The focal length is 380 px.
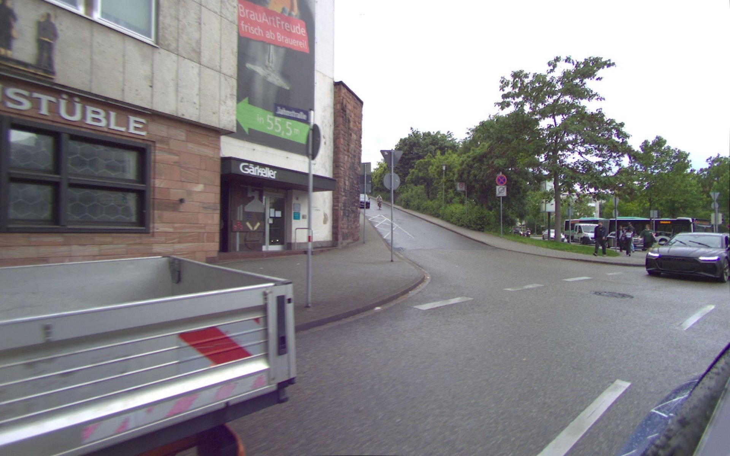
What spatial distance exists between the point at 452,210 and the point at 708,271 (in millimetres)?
20523

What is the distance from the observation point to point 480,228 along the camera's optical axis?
2574 centimetres

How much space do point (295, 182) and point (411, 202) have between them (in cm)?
3300

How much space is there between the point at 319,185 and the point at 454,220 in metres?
18.2

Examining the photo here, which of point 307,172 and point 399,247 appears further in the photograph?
point 399,247

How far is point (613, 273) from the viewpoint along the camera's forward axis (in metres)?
11.9

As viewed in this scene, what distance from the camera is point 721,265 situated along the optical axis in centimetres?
1107

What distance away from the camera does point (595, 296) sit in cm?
777

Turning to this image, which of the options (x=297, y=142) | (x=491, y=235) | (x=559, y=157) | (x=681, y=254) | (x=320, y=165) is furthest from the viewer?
(x=491, y=235)

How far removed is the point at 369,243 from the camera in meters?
18.6

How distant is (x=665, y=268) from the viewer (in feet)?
39.3

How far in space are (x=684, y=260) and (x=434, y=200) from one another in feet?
87.3

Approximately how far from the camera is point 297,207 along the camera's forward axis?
50.4ft

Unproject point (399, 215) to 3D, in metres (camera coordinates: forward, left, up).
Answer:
(36.82, -3.84, 0.78)

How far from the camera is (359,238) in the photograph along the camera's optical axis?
20109 millimetres

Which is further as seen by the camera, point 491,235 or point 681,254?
point 491,235

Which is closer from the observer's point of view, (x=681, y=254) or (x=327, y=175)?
(x=681, y=254)

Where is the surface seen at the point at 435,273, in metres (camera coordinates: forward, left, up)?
(10.37, -2.09, -1.33)

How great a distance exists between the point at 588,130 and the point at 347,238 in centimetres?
1411

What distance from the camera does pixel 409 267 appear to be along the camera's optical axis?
11.1 m

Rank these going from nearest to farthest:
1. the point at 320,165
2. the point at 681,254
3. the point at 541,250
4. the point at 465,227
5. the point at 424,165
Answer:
1. the point at 681,254
2. the point at 320,165
3. the point at 541,250
4. the point at 465,227
5. the point at 424,165

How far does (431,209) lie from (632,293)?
96.9ft

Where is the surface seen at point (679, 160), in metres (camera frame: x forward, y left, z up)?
(32.79, -27.76, 5.24)
